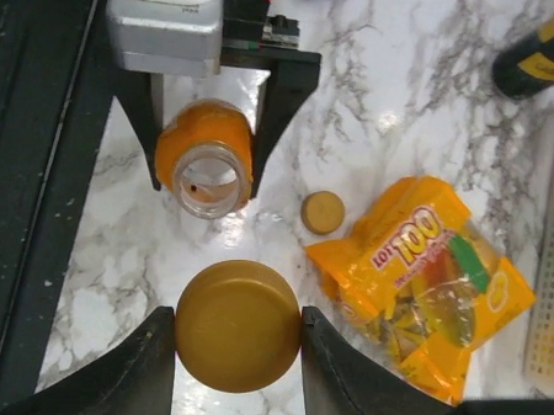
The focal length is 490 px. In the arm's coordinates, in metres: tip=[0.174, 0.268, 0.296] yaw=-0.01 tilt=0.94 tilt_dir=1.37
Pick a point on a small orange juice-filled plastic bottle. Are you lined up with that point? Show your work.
Small orange juice-filled plastic bottle: pixel (202, 153)
Spot straight below the gripper: (239, 318)
Error right in the image ≈ 0.001 m
Error up in the image ≈ 0.074 m
Image right, in the arm's axes = (cos(yaw), sin(yaw)) = (cos(-0.01), sin(-0.01)) = (1.000, -0.010)
Image up, in the arm's axes = (-sin(yaw), cos(yaw)) = (0.010, 1.000)
Move = error right × image right + error up × image up = 0.001 × (1.000, -0.010) + 0.074 × (0.010, 1.000) = (0.002, 0.074) m
New position = tip + move = (0.174, 0.268) + (0.002, 0.074) = (0.176, 0.342) m
Distance to move = √(0.002² + 0.074²) = 0.074 m
Lined up (within 0.02 m)? 0.074 ≥ 0.02, so no
